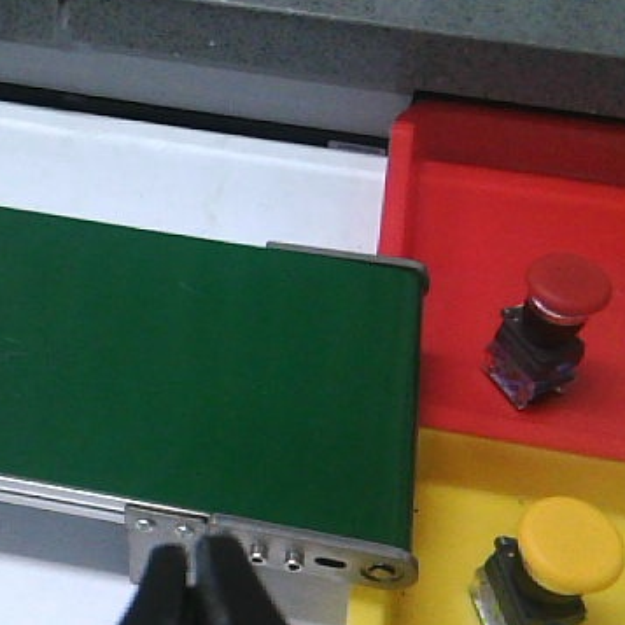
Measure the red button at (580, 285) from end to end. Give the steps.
Physical span ≈ 3.5 cm
Edges: (529, 285), (610, 285)
Apparent span = 610 − 529 = 81 px
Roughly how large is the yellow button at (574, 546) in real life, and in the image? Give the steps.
Physical span ≈ 3.7 cm
Edges: (519, 546), (624, 546)
Apparent span = 624 − 519 = 105 px
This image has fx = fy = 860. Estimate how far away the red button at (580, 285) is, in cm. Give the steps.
Depth = focal length × physical span ÷ apparent span = 860 × 3.5 ÷ 81 = 37.2 cm
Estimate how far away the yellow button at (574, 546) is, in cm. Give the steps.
Depth = focal length × physical span ÷ apparent span = 860 × 3.7 ÷ 105 = 30.3 cm
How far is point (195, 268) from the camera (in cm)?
41.0
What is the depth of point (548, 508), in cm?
32.6
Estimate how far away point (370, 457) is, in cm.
34.8
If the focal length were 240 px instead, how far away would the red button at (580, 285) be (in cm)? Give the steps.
Depth = focal length × physical span ÷ apparent span = 240 × 3.5 ÷ 81 = 10.4 cm
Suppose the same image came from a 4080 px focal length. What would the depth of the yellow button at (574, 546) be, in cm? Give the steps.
Depth = focal length × physical span ÷ apparent span = 4080 × 3.7 ÷ 105 = 143.8 cm
